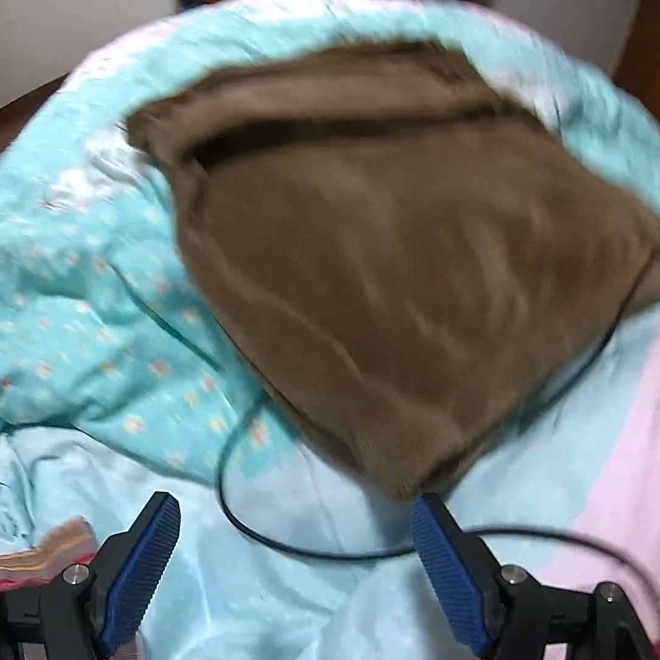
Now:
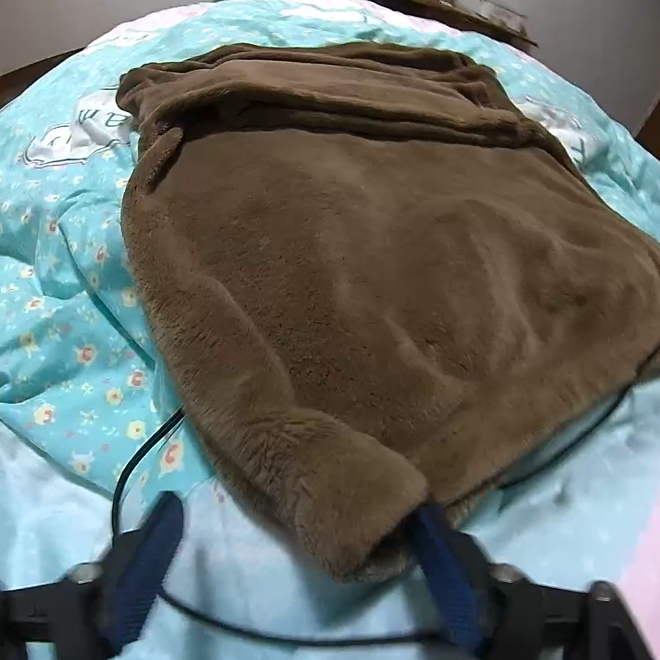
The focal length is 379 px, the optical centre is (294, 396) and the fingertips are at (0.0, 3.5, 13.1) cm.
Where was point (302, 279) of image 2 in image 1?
[339, 283]
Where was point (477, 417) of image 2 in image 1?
[486, 371]
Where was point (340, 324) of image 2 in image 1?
[374, 316]
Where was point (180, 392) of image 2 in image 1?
[270, 384]
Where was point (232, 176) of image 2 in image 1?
[257, 201]
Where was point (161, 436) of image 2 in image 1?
[247, 424]
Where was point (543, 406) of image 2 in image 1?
[538, 354]
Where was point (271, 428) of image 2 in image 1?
[345, 399]
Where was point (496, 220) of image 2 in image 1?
[481, 202]
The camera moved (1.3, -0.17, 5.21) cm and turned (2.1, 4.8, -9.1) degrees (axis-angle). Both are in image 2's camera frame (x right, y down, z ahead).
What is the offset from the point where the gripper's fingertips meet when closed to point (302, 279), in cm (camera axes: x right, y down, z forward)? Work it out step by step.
In image 1: (339, 283)
Lens distortion: small
Corrected for the turn = (339, 283) rotated by (-2.1, -4.8, 9.1) degrees = (323, 305)
Shift in y = 305 - 279 = 26 px
Pixels from centre = 305 - 396 = -91 px
Depth = (focal length · move down - pixels from centre · move ahead) / shift = (379 · (-0.17) - (-91) · 5.21) / 26 = (-64.43 - (-474.11)) / 26 = 409.68 / 26 = 15.8 cm
Right of the camera ≈ 0.4 cm
Down from the camera ≈ -5.1 cm
From the fingertips = (right, down, depth) - fingertips = (0.4, -5.1, 15.8) - (0.0, 3.5, 13.1) = (0.4, -8.6, 2.7) cm
Would the fingertips close on that exact spot? no
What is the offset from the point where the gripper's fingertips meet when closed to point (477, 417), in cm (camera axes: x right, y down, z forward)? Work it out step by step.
In image 1: (486, 371)
Lens distortion: too large to triangulate
Estimated depth ≈ 13.8 cm
Right of the camera ≈ 7.3 cm
Down from the camera ≈ 0.8 cm
From the fingertips = (right, down, depth) - fingertips = (7.3, 0.8, 13.8) - (0.0, 3.5, 13.1) = (7.3, -2.7, 0.7) cm
Would the fingertips close on that exact spot? no
